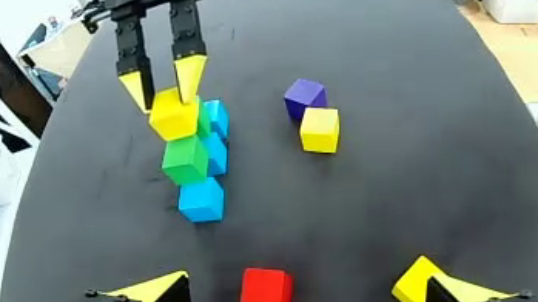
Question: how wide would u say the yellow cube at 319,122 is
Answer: about 3.4 cm

